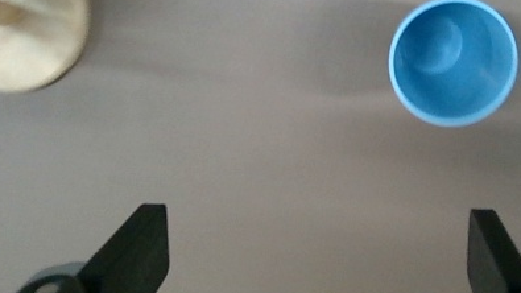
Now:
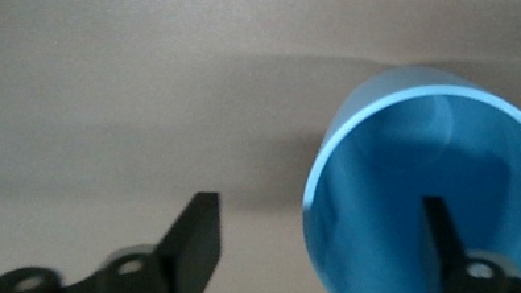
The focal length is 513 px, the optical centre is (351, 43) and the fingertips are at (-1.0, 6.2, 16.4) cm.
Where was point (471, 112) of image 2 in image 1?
[472, 29]
